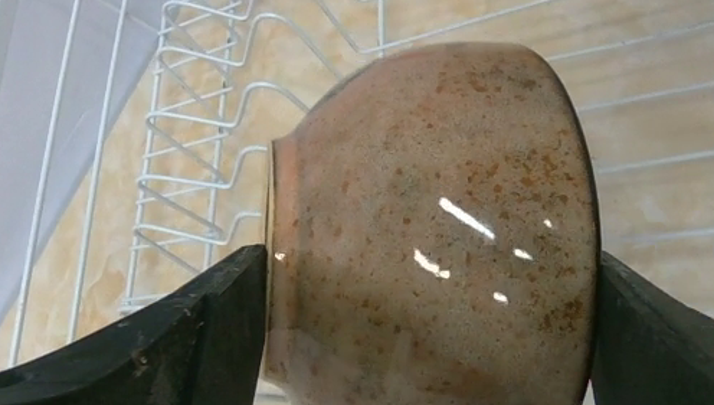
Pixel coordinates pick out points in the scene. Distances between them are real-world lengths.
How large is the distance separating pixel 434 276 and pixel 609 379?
40mm

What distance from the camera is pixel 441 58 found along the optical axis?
0.142 metres

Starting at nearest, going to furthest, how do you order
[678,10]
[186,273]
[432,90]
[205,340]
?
1. [205,340]
2. [432,90]
3. [678,10]
4. [186,273]

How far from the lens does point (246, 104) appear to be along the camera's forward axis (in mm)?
405

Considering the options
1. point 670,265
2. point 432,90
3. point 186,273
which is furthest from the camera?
point 186,273

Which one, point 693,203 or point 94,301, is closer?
point 693,203

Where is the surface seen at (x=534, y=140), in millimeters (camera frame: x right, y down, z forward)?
(36, -13, 123)

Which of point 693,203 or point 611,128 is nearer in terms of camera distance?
point 693,203

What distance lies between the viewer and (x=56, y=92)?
18.18 inches

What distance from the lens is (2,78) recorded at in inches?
17.08

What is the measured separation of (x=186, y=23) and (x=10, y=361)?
262mm

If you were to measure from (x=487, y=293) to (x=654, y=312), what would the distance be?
0.032 m

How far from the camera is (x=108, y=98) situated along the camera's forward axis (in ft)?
1.524

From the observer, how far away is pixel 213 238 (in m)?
0.388

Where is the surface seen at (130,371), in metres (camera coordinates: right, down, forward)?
(-0.029, 0.021, 0.083)

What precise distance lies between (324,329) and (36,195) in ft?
1.372

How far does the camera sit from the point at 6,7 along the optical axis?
1.382 ft

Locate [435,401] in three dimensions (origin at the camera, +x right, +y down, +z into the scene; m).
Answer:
(0.016, 0.040, 0.126)

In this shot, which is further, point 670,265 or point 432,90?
point 670,265

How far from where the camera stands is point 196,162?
40.4 centimetres

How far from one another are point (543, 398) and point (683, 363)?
43 mm

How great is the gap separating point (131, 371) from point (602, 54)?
0.269 meters

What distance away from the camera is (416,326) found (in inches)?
4.86
